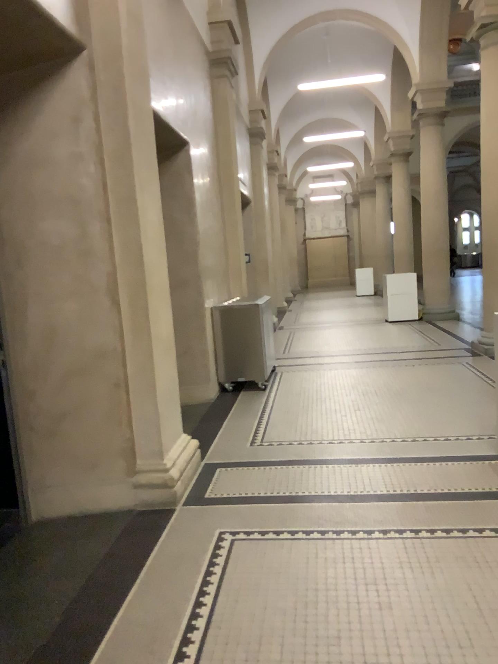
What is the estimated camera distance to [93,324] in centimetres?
327

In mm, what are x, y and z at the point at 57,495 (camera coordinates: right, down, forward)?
(-1182, 1013, 3344)

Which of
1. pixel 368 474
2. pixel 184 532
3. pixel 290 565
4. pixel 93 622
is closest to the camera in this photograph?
pixel 93 622

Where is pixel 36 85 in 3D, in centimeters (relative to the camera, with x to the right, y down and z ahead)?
(-121, -138, 309)

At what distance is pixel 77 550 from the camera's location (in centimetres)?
292

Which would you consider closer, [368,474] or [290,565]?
[290,565]

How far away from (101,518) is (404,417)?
2.70 meters

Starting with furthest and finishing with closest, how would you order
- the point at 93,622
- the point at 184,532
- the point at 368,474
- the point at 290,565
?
the point at 368,474 > the point at 184,532 > the point at 290,565 > the point at 93,622

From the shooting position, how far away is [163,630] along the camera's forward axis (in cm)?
221

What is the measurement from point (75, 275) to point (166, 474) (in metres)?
1.38

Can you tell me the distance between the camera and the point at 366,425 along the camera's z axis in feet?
15.2

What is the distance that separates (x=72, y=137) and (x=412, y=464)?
9.83 ft

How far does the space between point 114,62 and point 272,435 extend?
2972mm

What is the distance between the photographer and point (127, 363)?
336 centimetres

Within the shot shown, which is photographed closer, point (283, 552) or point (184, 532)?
point (283, 552)

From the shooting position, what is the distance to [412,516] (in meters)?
3.00

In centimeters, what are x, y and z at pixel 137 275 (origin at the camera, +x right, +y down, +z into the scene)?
(-69, -34, 333)

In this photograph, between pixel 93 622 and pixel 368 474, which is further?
pixel 368 474

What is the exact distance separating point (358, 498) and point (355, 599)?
99 centimetres

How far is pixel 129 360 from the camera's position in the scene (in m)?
3.36

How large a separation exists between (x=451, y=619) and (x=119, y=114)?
10.3ft

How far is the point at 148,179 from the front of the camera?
11.1 ft

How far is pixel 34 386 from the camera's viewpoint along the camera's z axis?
325 centimetres
